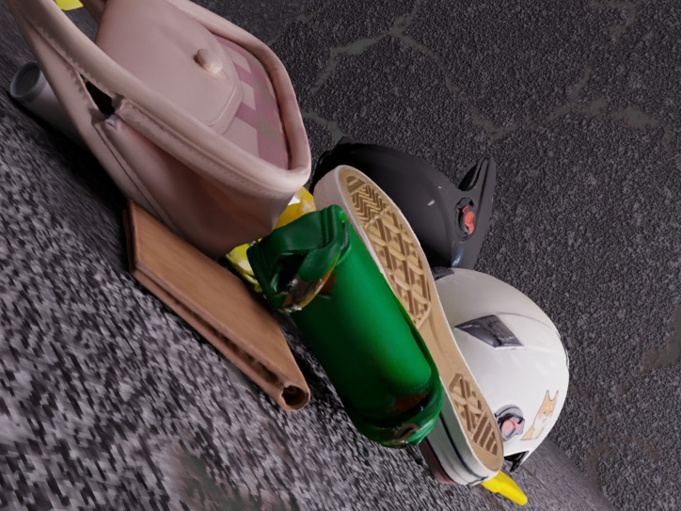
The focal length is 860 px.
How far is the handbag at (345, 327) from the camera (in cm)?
51.1
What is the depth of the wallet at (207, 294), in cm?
45.2
